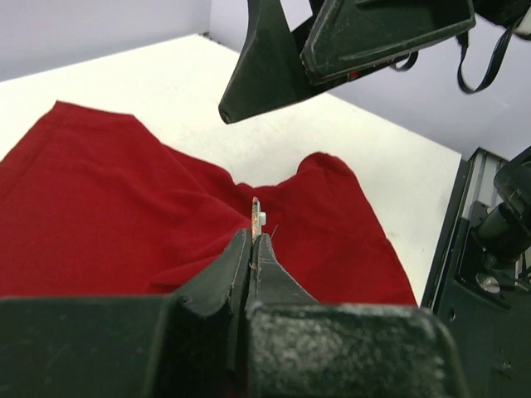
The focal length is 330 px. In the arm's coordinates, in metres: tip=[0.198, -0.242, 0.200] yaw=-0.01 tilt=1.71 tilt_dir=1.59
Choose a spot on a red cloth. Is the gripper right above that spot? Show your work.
Red cloth: at (109, 211)
Going straight down, the gripper lands at: (214, 381)
Gap right in the image ~ -0.145 m
Gap up in the image ~ 0.171 m
Image right, in the arm's axes = (cos(yaw), sin(yaw)) = (cos(-0.01), sin(-0.01)) = (1.000, -0.010)
Image up, in the arm's axes = (-sin(yaw), cos(yaw)) = (0.010, 1.000)
Move = gap right * image right + gap up * image up = -0.145 * (1.000, -0.010) + 0.171 * (0.010, 1.000) = (-0.143, 0.172) m
New position = tip + move = (0.198, -0.242) + (-0.143, 0.172) = (0.055, -0.070) m
Distance to move = sqrt((-0.143)**2 + 0.172**2) = 0.224 m
Lined up (within 0.02 m)? 0.224 >= 0.02, so no
